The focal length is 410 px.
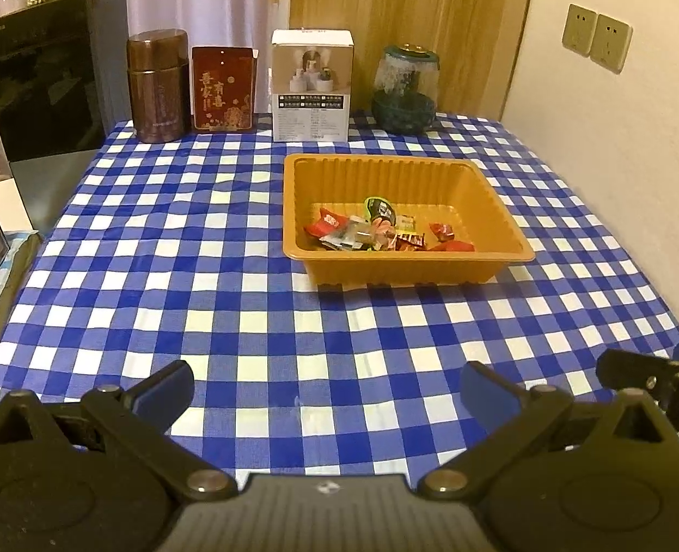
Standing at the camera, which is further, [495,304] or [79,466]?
[495,304]

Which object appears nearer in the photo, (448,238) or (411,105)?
(448,238)

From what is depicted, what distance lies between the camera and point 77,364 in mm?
324

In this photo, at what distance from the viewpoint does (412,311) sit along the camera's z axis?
424 millimetres

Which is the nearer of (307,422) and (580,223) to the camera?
(307,422)

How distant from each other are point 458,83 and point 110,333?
2.652ft

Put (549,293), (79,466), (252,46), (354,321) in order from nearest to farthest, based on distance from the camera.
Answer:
1. (79,466)
2. (354,321)
3. (549,293)
4. (252,46)

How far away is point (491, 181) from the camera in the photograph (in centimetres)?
64.8

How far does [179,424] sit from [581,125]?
76.4 centimetres

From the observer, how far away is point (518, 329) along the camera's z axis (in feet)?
1.357

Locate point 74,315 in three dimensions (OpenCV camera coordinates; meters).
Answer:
(-0.281, 0.044, 0.364)

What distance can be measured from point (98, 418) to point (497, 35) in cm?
93.0

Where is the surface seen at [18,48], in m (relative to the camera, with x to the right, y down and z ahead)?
(-0.706, -0.498, 0.576)

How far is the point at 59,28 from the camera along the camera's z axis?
583 millimetres

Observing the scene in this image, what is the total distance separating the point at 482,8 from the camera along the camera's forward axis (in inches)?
26.32

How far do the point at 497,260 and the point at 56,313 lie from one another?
18.73 inches

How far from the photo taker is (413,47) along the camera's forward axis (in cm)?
65.4

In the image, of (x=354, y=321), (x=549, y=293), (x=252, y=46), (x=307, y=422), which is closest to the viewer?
(x=307, y=422)

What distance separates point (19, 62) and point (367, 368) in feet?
3.138

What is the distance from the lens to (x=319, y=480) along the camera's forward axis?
6.1 cm

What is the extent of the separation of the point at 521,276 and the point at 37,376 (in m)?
0.561

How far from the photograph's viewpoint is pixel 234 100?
0.643m

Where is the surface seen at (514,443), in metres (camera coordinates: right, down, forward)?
(0.034, 0.033, 0.069)
